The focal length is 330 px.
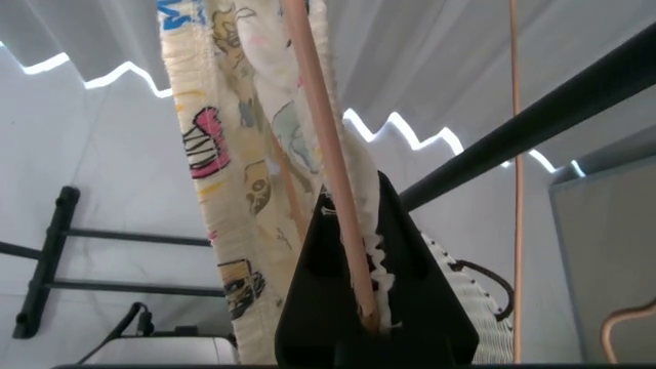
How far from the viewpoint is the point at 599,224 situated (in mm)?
1196

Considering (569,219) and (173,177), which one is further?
(569,219)

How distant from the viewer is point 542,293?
1.22 meters

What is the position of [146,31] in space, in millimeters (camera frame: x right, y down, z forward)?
(-490, -419, 912)

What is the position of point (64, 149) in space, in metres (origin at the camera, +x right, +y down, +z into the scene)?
(-0.792, -0.103, 1.005)

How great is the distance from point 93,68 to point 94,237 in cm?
53.8

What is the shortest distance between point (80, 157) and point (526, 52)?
1301 millimetres

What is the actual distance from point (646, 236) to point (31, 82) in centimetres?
202.3

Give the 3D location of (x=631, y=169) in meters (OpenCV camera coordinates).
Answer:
(1.063, -0.046, 1.132)

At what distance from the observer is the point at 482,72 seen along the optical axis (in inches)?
36.72

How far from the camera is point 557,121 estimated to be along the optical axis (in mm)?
172

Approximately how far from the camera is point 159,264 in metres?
0.97

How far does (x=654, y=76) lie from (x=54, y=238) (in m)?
1.19

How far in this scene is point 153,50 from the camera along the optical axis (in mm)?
986

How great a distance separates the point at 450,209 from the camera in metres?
1.26

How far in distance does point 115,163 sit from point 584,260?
1668 mm

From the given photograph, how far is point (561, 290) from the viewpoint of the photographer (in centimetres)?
123.6

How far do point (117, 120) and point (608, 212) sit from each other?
171.7 cm

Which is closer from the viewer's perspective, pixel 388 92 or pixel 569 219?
pixel 388 92

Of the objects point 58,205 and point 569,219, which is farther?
point 569,219

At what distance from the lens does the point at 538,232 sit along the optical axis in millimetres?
1285
